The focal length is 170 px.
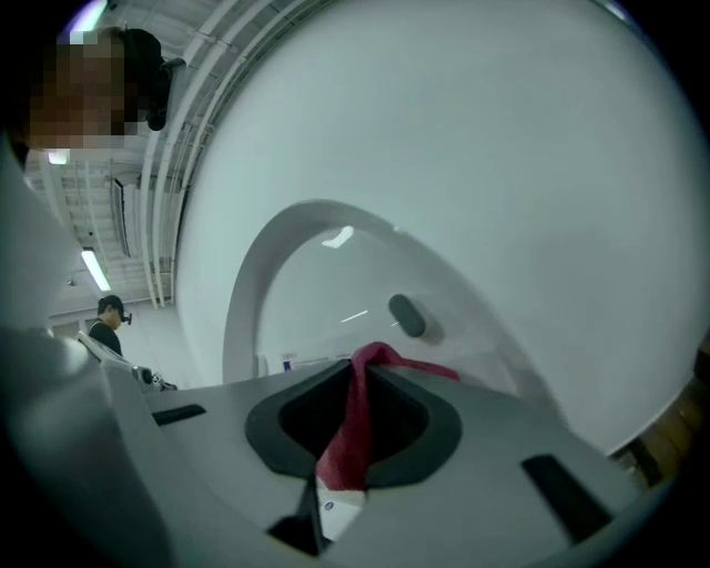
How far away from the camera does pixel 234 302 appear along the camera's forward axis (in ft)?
0.82

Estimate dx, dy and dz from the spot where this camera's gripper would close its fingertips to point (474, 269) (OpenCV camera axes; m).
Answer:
(0.107, -0.063, 0.016)

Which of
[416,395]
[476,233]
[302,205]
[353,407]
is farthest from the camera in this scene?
[302,205]

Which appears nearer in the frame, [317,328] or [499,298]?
[499,298]

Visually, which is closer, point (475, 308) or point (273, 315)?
point (475, 308)

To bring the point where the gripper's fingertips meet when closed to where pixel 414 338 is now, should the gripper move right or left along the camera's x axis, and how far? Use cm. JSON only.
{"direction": "right", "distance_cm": 5.8}

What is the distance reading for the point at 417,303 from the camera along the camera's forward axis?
0.14 meters

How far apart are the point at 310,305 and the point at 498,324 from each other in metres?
0.20

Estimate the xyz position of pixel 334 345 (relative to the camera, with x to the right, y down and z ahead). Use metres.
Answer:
(-0.023, 0.074, 0.181)

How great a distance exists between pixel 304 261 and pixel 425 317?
0.551ft

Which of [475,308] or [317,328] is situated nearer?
[475,308]

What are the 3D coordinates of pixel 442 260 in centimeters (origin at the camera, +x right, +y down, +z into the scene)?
(7.2, -1.7, 12.9)

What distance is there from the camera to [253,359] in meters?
0.26

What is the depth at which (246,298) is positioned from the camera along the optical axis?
0.26 metres

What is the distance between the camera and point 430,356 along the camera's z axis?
12.5 centimetres

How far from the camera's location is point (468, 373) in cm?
10.7

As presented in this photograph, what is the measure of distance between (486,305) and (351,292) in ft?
0.41

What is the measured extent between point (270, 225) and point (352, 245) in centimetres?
13.3

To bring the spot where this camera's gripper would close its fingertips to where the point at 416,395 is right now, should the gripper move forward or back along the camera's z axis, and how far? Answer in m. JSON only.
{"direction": "back", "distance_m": 0.042}

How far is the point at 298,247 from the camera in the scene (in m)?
0.23

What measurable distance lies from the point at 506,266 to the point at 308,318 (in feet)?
0.71

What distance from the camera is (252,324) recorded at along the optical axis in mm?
270

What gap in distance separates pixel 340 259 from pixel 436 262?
10.3cm

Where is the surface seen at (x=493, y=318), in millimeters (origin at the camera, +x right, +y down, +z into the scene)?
(107, 30, 106)

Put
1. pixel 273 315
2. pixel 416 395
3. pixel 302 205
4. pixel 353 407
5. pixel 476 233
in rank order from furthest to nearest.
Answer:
pixel 273 315 > pixel 302 205 > pixel 476 233 > pixel 353 407 > pixel 416 395

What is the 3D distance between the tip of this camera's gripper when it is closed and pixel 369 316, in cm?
6.1

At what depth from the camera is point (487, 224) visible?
0.396 feet
